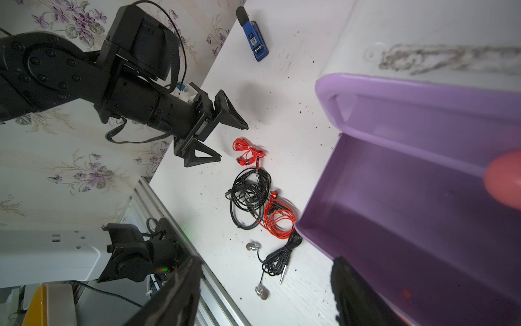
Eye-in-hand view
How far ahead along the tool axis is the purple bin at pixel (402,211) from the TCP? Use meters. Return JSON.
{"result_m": 0.079}

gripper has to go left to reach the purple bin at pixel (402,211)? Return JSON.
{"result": false}

